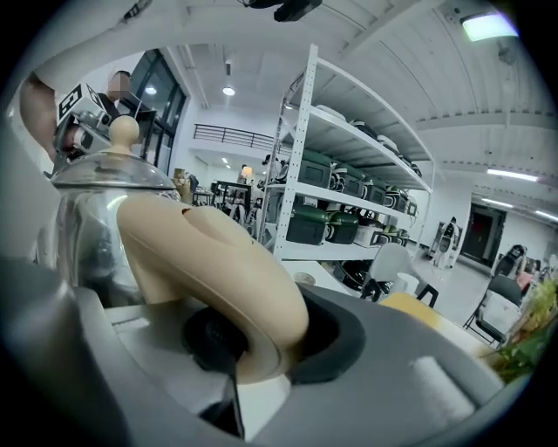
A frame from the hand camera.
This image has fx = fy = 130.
> Relative to the camera, is point column 213, row 136 farther off than point column 356, row 274? True or false?
True
> What is the depth value of point column 330, row 229 in centimetres?
100.2
> For this image, determine the depth of point column 236, row 127. (Unit: centimetres)
568.7
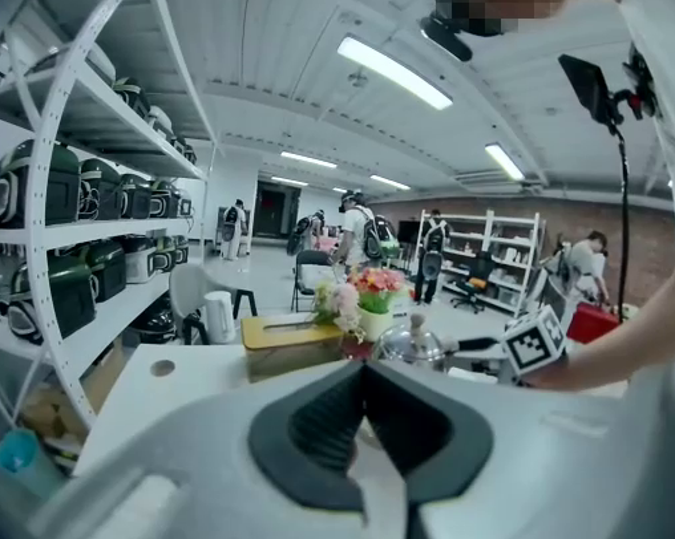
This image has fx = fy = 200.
> Relative to the camera, is point column 479, row 203 farther off than point column 432, row 240? True or false?
True
> What is the depth value of point column 270, row 227 in centimetres?
495.6
> For this image, determine the depth of point column 279, row 167. (Unit: centimetres)
448.5
